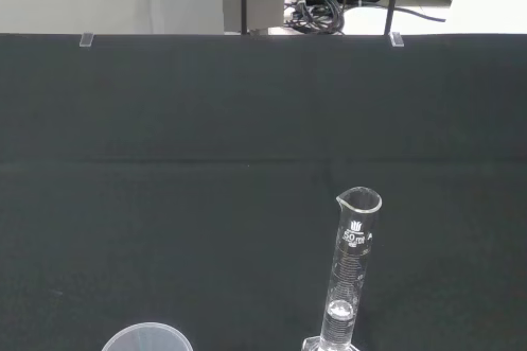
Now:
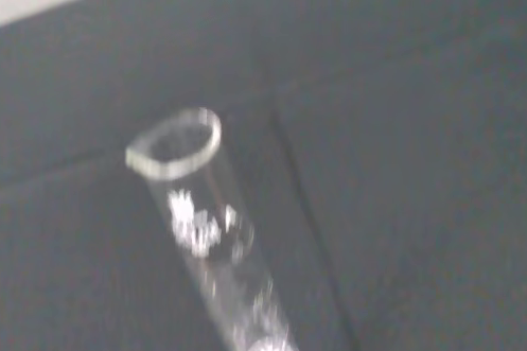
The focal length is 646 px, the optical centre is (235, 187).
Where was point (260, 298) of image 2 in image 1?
[362, 274]
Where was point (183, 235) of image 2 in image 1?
[348, 237]
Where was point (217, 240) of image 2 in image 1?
[362, 243]
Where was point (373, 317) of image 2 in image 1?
[378, 310]
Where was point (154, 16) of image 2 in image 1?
[243, 69]
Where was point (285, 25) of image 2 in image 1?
[340, 109]
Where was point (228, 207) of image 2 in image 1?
[371, 230]
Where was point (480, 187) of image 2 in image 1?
[451, 254]
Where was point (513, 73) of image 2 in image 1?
[483, 190]
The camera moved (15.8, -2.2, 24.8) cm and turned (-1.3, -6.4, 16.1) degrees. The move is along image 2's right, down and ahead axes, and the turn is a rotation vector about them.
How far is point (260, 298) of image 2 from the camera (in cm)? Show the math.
Match in image 1: (362, 274)
Lens distortion: small
With the camera's turn undone = (362, 274) rotated by (1.3, 6.4, -16.1) degrees = (456, 212)
Shift in x = 456 - 260 = 196 px
Pixels from centre = 456 - 235 = 221 px
Depth = (focal length * move right - pixels from centre * move ahead) / shift = (646 * 15.8 - 221 * 24.8) / 196 = (10206.8 - 5480.8) / 196 = 4726 / 196 = 24.1 cm
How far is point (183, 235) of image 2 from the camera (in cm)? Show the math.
Match in image 1: (348, 237)
Lens distortion: small
With the camera's turn undone = (348, 237) rotated by (1.3, 6.4, -16.1) degrees = (431, 179)
Shift in x = 431 - 183 = 248 px
Pixels from centre = 431 - 235 = 196 px
Depth = (focal length * move right - pixels from centre * move ahead) / shift = (646 * 15.8 - 196 * 24.8) / 248 = (10206.8 - 4860.8) / 248 = 5346 / 248 = 21.6 cm
